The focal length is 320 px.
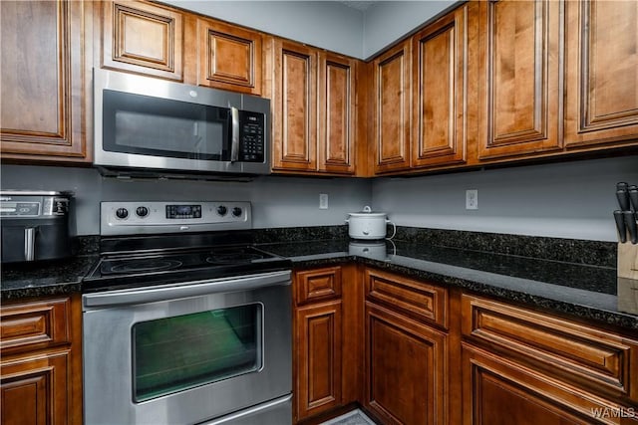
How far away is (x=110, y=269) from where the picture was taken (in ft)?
4.44

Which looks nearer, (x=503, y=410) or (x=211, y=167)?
(x=503, y=410)

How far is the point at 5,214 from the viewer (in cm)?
130

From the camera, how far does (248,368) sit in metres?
1.51

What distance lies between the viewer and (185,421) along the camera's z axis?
1354 millimetres

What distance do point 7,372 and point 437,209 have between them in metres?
2.17

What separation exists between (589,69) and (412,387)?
4.81 feet

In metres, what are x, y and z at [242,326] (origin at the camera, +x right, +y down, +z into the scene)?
(-0.36, 0.54, 1.50)

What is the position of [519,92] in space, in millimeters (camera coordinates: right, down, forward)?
(851, -511, 1365)

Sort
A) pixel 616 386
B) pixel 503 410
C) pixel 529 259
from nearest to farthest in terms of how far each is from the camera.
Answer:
1. pixel 616 386
2. pixel 503 410
3. pixel 529 259

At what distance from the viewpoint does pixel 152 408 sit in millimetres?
1286

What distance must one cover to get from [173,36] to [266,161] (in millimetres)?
766

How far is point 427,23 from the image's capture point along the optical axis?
1.78 m

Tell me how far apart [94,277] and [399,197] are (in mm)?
1909

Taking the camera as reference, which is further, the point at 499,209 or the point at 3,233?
the point at 499,209

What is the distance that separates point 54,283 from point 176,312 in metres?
0.42

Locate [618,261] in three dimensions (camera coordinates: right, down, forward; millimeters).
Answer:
(1097, 179, 1180)

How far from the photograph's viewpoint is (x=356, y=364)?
181cm

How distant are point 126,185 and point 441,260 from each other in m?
1.73

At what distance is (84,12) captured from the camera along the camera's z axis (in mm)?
1441

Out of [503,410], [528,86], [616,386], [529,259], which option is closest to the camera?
[616,386]

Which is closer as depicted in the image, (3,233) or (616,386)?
(616,386)

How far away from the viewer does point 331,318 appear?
173 cm
